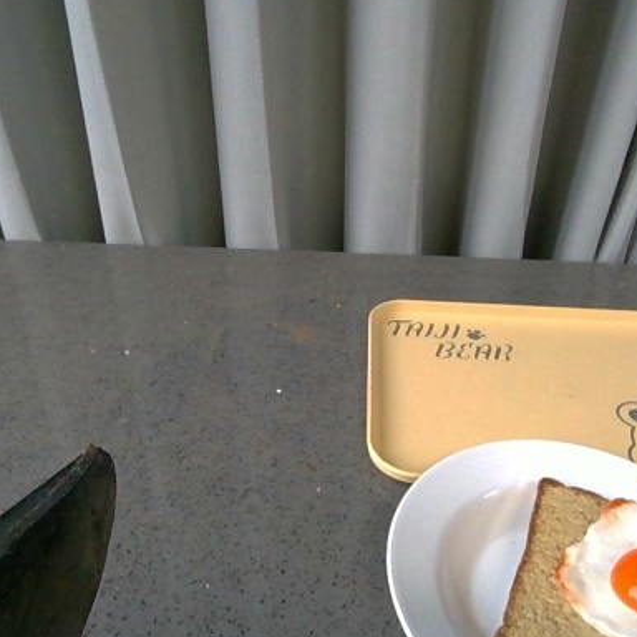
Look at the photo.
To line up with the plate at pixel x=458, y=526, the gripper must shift right.
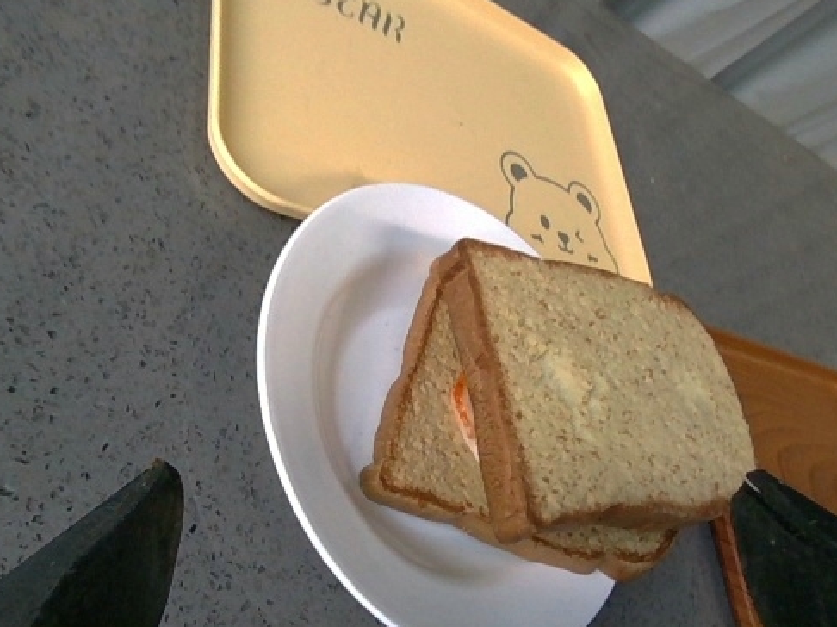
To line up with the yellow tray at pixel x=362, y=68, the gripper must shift left.
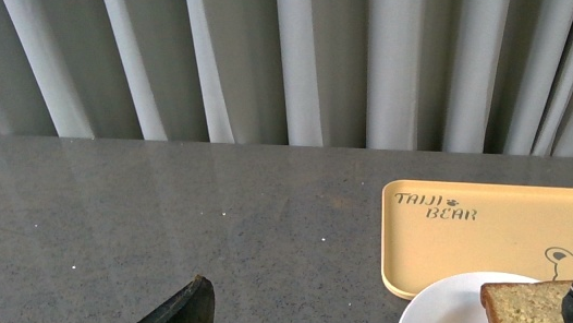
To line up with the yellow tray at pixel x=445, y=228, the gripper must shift right.
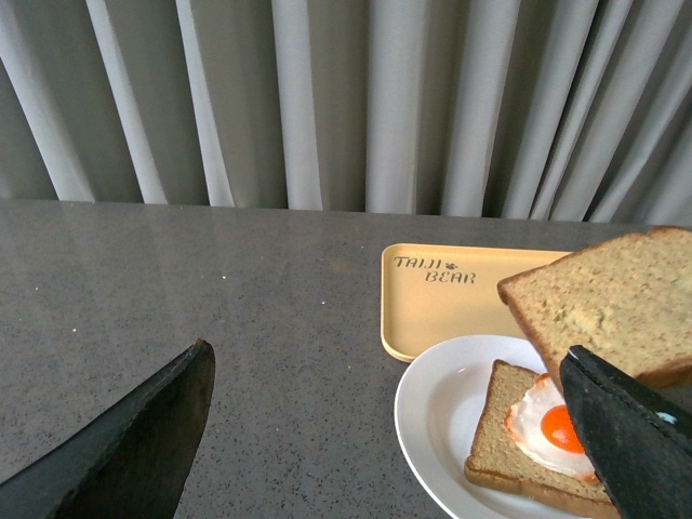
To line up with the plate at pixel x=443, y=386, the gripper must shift right.
